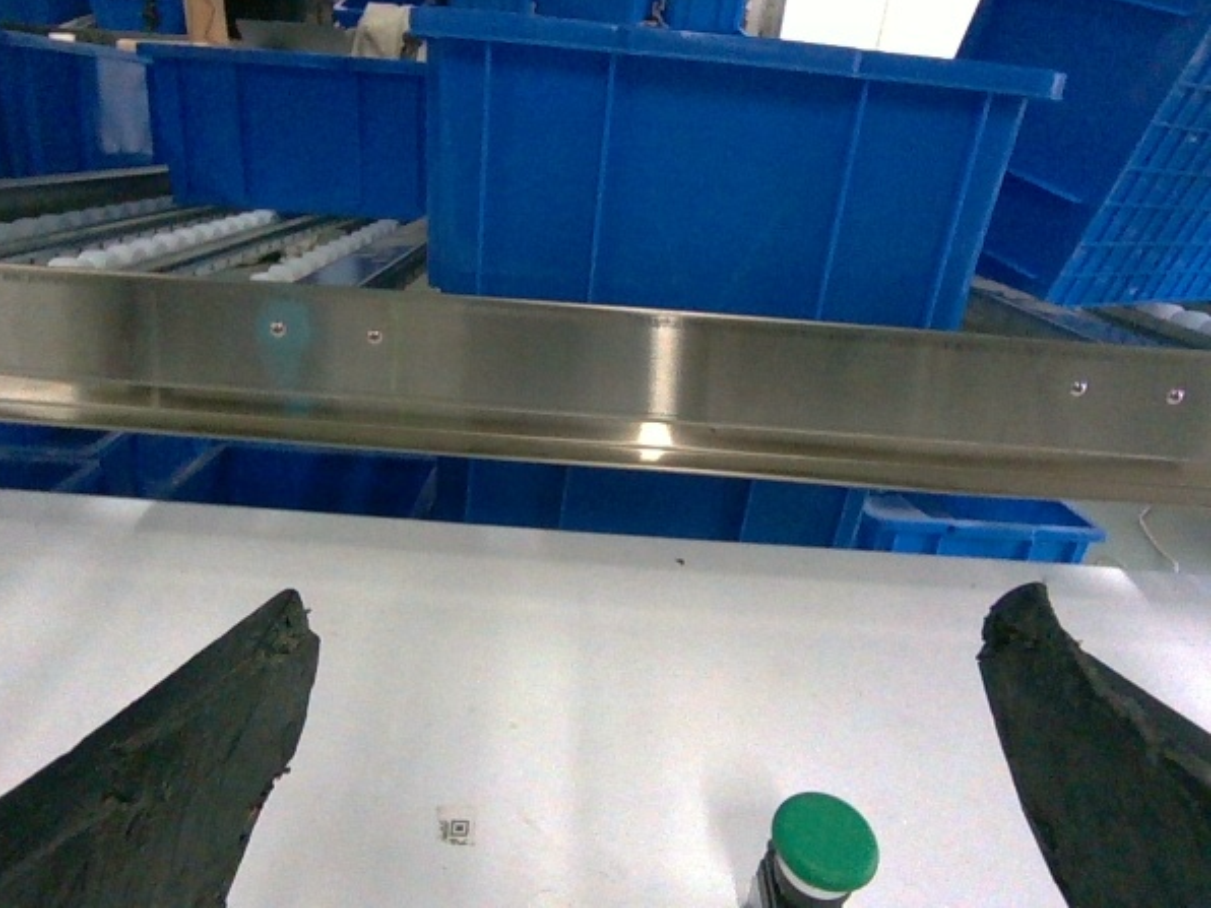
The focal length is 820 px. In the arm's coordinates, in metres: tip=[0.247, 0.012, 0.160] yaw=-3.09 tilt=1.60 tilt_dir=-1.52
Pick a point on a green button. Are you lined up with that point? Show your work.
Green button: at (817, 850)
Going straight down, the gripper lands: below the picture
Error right in the picture: about 0.082 m
Error up in the picture: about 0.099 m
Picture right, in the arm's axes = (cos(yaw), sin(yaw)) = (cos(-3.09), sin(-3.09)) = (-0.999, -0.052)
Picture up, in the arm's axes = (-sin(yaw), cos(yaw)) = (0.052, -0.999)
Move = error right * picture right + error up * picture up = 0.082 * (-0.999, -0.052) + 0.099 * (0.052, -0.999) = (-0.077, -0.103) m
Target = tip + move = (0.247, 0.012) + (-0.077, -0.103) = (0.170, -0.091) m
Distance to move = sqrt((-0.077)^2 + (-0.103)^2) = 0.129 m
Lined up (within 0.02 m)? 0.129 >= 0.02, so no
